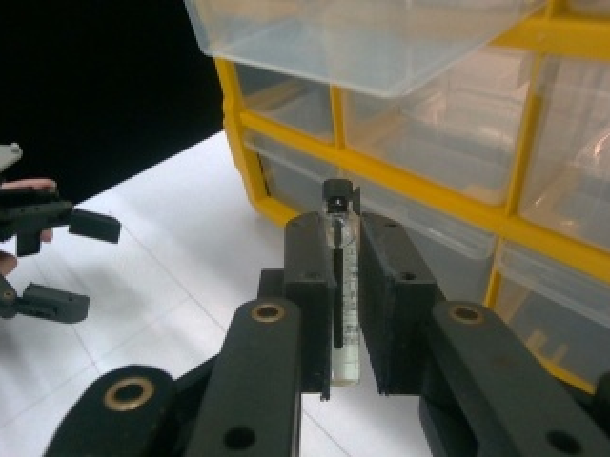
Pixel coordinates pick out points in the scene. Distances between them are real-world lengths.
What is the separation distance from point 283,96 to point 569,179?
0.687 ft

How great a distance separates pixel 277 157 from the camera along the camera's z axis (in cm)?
35.7

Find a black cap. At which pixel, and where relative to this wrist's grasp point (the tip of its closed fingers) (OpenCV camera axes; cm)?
(338,191), offset (-0.1, -1.5, -2.1)

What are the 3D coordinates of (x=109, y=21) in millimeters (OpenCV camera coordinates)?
(-505, -535, 1060)

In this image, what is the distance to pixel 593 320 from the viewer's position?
199 millimetres

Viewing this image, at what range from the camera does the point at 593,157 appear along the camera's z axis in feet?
0.564

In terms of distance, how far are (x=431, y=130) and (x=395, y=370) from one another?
18.1 centimetres

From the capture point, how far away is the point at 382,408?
271 millimetres

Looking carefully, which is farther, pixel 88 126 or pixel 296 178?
pixel 88 126

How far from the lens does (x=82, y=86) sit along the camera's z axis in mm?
1086

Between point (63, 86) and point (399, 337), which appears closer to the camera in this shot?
point (399, 337)

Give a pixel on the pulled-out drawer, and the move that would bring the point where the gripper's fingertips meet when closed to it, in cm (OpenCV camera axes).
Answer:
(357, 37), offset (0.8, -6.4, 1.3)

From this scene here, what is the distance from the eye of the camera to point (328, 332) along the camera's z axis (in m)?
0.078

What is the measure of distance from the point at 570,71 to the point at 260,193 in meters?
0.304

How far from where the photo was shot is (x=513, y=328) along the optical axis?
10.14 inches

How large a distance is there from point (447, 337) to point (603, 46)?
0.141m

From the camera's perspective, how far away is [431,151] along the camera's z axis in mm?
238

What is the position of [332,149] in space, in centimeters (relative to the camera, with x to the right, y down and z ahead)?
(2.0, -5.7, 30.0)

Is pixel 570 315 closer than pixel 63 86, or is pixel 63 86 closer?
pixel 570 315
